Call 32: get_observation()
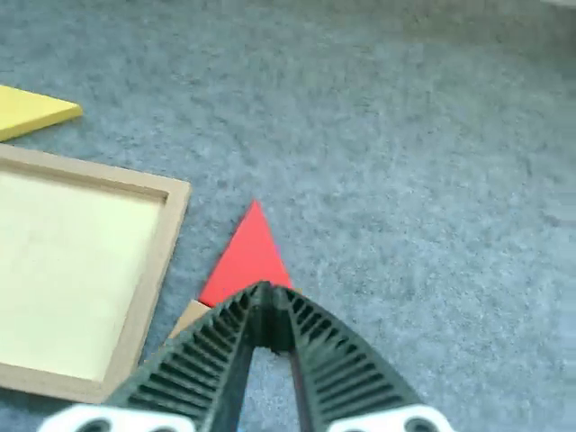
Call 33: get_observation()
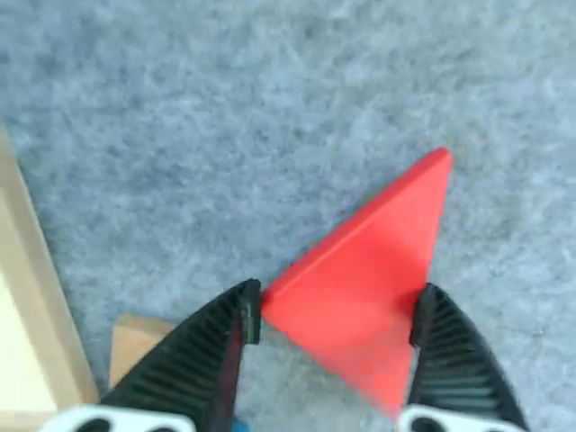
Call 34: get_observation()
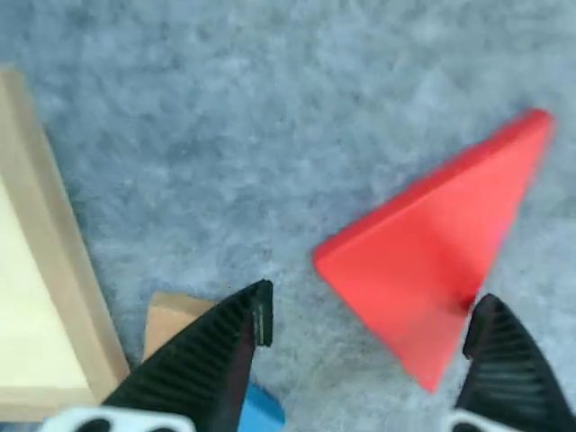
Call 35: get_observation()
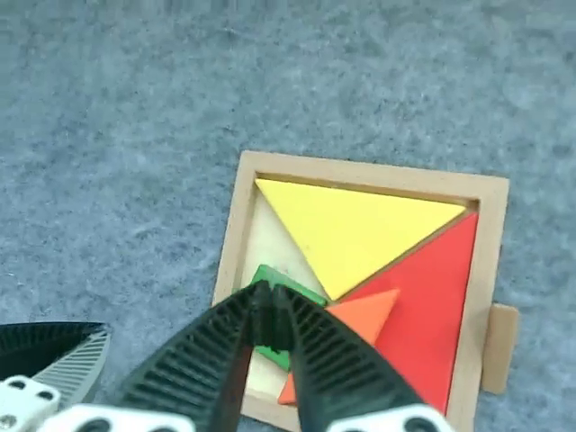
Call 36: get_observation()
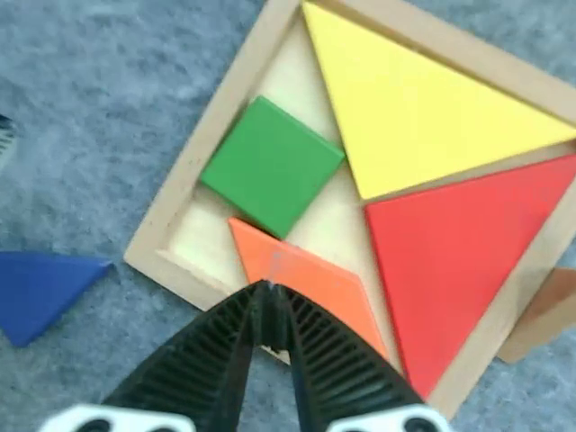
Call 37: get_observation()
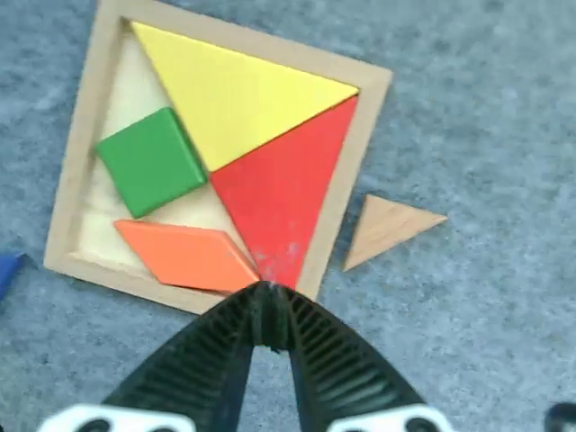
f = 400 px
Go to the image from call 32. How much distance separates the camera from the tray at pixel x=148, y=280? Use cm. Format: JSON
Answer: {"answer_cm": 20.6}
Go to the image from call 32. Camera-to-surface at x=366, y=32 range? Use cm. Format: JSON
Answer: {"answer_cm": 34.4}
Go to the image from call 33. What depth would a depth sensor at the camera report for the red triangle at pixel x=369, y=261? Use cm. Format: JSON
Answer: {"answer_cm": 11.1}
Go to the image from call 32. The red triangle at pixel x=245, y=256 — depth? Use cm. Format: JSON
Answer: {"answer_cm": 22.2}
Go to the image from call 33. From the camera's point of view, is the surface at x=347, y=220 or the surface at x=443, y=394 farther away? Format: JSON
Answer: {"answer": "surface at x=347, y=220"}
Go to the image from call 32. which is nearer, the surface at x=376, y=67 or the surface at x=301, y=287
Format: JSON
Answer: {"answer": "surface at x=301, y=287"}
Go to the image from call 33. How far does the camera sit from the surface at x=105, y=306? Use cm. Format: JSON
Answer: {"answer_cm": 13.3}
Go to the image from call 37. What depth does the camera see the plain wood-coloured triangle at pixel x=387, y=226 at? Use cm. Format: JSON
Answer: {"answer_cm": 16.9}
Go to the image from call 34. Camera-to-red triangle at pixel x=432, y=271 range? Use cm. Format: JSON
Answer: {"answer_cm": 11.4}
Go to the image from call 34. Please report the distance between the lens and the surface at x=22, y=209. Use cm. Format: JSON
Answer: {"answer_cm": 10.4}
